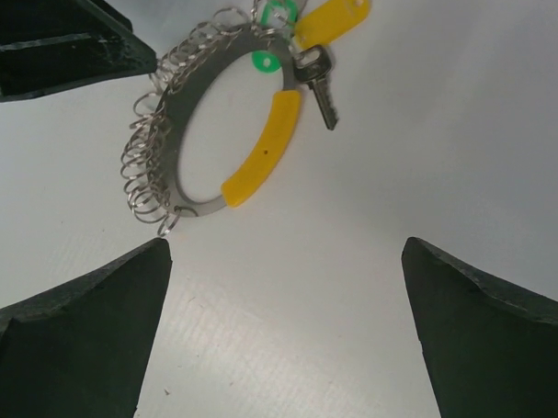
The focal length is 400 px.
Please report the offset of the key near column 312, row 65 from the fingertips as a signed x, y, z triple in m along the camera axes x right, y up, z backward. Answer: (0.015, 0.099, -0.088)
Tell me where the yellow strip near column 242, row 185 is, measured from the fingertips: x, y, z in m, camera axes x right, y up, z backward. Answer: (-0.028, 0.027, -0.096)
